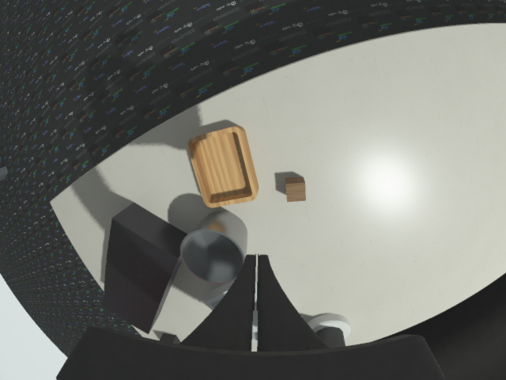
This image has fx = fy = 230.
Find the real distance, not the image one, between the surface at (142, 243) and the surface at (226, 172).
Around 15 centimeters.
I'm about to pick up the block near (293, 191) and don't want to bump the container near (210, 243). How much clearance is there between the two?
Around 7 centimeters.
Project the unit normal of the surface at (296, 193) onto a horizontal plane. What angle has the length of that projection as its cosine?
Around 90 degrees.
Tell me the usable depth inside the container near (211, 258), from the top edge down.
Around 6 centimeters.
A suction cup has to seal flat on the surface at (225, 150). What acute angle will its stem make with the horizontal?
Around 90 degrees.
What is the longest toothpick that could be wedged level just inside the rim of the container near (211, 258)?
Around 8 centimeters.
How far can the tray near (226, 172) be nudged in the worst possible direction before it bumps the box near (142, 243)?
Around 7 centimeters.
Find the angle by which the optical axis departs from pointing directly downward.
Around 20 degrees.
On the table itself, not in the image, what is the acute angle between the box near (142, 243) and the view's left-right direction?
Around 63 degrees.
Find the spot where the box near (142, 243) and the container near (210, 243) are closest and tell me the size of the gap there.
Around 1 centimeter.
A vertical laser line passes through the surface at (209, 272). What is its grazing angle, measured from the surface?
Around 5 degrees.
